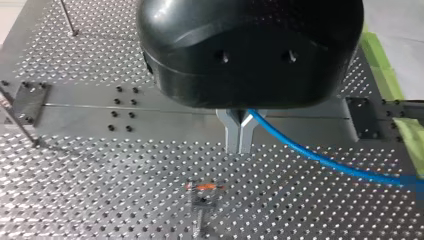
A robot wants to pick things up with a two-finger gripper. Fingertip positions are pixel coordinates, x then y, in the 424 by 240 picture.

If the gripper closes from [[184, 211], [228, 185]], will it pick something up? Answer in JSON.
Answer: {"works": true}

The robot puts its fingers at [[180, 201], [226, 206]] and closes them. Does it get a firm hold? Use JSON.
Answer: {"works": true}

